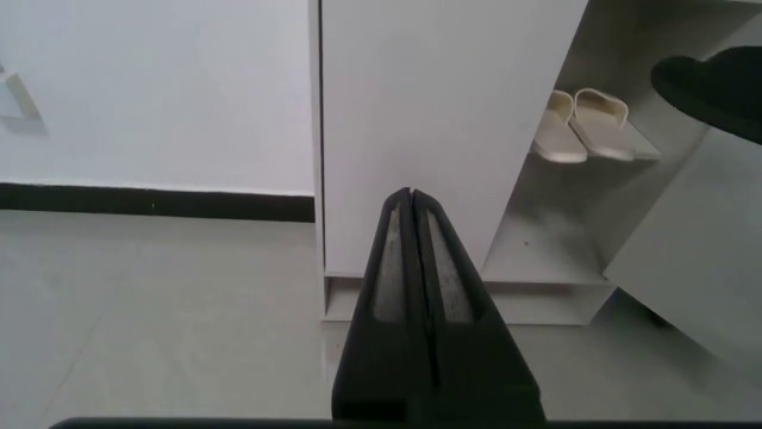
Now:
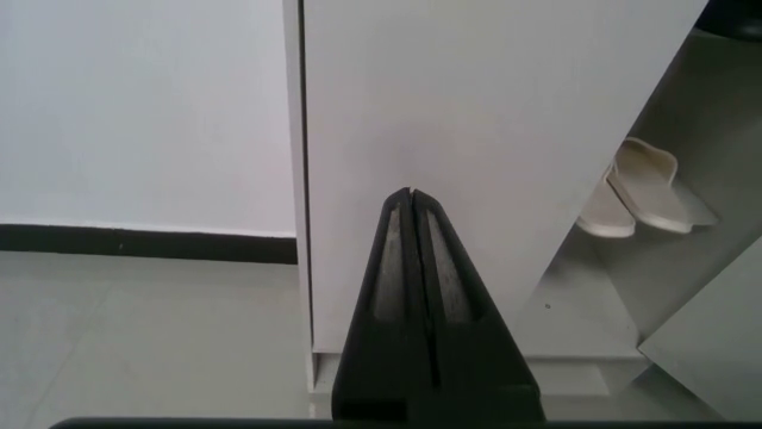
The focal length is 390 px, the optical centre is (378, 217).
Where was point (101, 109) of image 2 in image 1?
[143, 77]
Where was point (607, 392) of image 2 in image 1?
[580, 321]
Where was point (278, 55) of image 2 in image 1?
[293, 27]
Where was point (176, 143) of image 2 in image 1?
[205, 108]
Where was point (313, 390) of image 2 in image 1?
[325, 317]
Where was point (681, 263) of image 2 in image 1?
[634, 196]
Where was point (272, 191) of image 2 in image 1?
[286, 151]
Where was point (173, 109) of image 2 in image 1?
[204, 76]
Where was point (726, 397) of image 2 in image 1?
[670, 302]
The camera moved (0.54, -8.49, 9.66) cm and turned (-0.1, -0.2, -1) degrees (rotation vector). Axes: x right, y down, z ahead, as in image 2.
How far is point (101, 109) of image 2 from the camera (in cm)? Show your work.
Same point in image 1: (143, 77)
Lens distortion: small
With the camera's turn undone = (143, 77) rotated by (0.1, 0.2, 1) degrees = (147, 72)
Parallax in x = 147 − 101 = 46 px
Pixels from centre = 147 − 378 = -231 px
Depth = (focal length × move right − pixels from centre × move ahead) / parallax = (390 × 0.54 − (-231) × 9.66) / 46 = (210.6 − (-2231.46)) / 46 = 2442.06 / 46 = 53.1 cm
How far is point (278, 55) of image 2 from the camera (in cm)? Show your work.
Same point in image 1: (293, 27)
Lens distortion: small
With the camera's turn undone = (293, 27) rotated by (0.1, 0.2, 1) degrees = (298, 25)
Parallax in y = 25 − 55 = -30 px
Pixels from centre = 25 − 217 = -192 px
Depth = (focal length × move down − pixels from centre × move ahead) / parallax = (390 × (-8.49) − (-192) × 9.66) / (-30) = (-3311.1 − (-1854.72)) / (-30) = -1456.38 / (-30) = 48.5 cm
